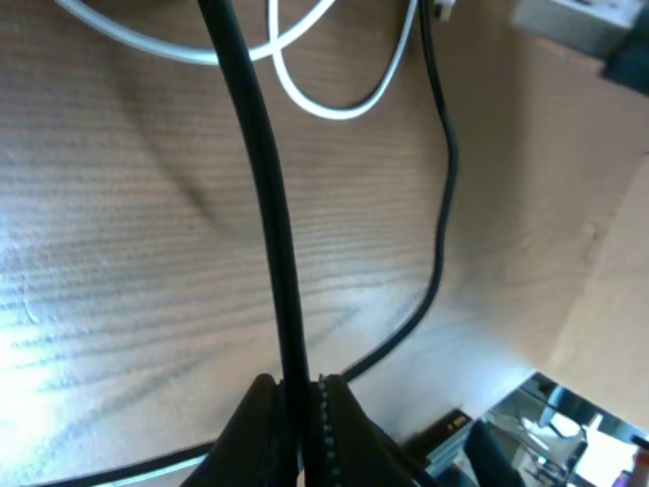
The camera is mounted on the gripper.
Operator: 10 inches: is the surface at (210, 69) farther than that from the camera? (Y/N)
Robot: N.
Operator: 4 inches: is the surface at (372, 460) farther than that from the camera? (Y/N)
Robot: N.
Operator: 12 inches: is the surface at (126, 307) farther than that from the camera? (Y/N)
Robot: N.
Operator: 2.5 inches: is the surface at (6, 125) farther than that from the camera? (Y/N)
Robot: Y.
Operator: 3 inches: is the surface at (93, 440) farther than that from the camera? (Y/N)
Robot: Y.
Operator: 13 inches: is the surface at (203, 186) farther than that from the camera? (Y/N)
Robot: N.
